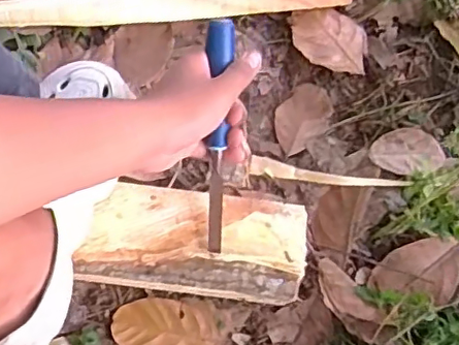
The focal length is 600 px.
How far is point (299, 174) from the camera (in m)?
0.620
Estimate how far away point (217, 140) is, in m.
0.517
